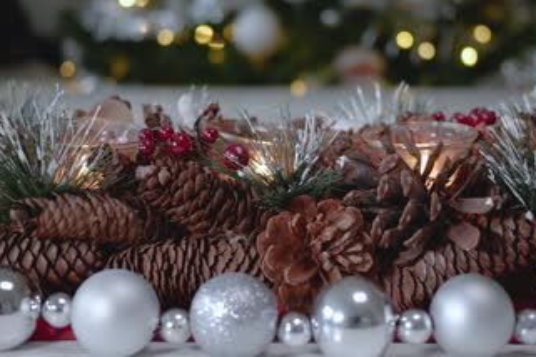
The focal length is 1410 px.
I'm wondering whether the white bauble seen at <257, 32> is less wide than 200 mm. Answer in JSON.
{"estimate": true}

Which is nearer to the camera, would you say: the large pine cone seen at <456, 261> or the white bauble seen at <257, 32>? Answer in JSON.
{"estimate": "large pine cone"}

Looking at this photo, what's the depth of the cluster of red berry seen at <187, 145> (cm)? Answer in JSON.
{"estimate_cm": 94.9}

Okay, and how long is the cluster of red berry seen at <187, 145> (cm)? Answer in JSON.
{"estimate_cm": 7.5}

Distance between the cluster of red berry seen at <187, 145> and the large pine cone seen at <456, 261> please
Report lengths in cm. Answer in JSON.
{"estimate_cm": 19.6}

